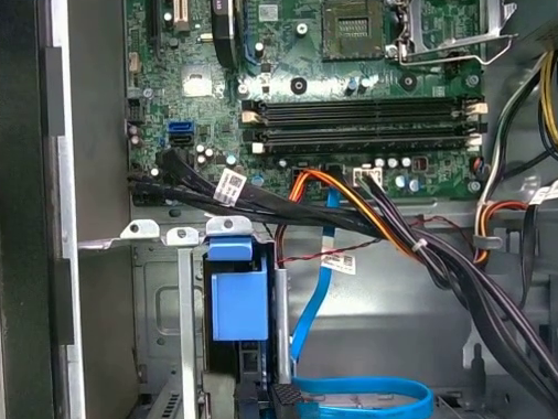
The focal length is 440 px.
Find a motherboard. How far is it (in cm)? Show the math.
Pixel: (267, 71)
Edge pixels: (127, 82), (481, 82)
Apparent size = 481 - 127 = 354 px
Physical size ≈ 24.6 cm
Depth = focal length · physical size / apparent size = 440 · 24.6 / 354 = 30.6 cm
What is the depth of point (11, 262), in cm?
15.4
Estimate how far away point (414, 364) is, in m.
0.33
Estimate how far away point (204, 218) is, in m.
0.32
